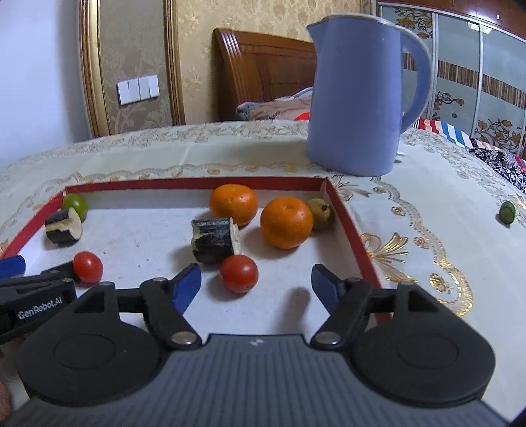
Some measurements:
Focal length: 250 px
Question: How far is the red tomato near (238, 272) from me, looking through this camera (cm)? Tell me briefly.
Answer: 15.8 cm from the camera.

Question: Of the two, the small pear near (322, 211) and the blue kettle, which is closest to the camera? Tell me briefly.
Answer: The small pear, I think.

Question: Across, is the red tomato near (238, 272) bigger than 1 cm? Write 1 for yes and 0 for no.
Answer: 1

